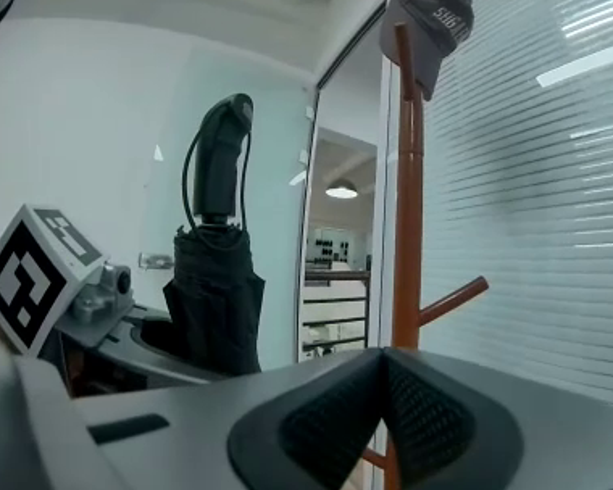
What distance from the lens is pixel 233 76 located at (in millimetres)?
1395

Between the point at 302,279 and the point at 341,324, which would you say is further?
the point at 341,324

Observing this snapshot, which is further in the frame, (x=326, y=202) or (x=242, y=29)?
(x=326, y=202)

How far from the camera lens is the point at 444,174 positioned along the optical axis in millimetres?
484

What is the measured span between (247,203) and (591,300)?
4.841 ft

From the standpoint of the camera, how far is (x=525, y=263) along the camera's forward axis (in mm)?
298

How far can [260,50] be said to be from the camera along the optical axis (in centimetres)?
151.4

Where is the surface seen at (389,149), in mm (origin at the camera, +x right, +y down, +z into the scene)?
(246, -300, 687)

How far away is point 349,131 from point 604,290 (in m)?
1.92

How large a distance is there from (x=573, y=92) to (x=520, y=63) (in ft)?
0.48

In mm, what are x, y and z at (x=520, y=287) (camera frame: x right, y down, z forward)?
(350, 80, 303)

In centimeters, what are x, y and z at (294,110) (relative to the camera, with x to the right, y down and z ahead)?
(-11.7, -89.5, 153.9)

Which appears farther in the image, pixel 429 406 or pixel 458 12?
pixel 458 12

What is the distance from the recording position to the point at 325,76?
4.773 feet

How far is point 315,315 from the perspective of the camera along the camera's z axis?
227.1 centimetres

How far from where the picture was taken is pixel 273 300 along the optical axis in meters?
1.48

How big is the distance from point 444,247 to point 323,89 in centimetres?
157.8

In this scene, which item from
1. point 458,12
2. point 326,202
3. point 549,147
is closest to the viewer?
point 458,12

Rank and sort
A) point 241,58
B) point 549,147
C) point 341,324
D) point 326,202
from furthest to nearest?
point 326,202
point 341,324
point 241,58
point 549,147

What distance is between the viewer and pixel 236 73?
4.601ft

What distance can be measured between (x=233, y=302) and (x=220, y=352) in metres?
0.03

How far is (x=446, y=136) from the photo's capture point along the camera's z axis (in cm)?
48.2

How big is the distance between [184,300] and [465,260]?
0.47m
